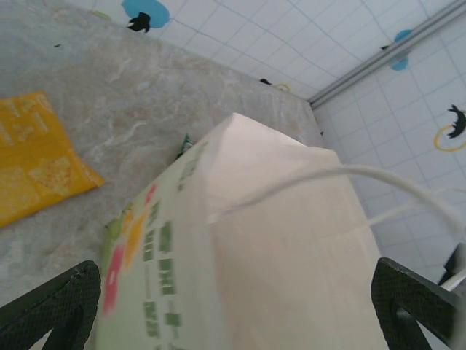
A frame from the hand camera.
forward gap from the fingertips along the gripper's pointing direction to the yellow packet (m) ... 0.21
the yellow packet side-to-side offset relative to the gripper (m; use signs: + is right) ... -0.21
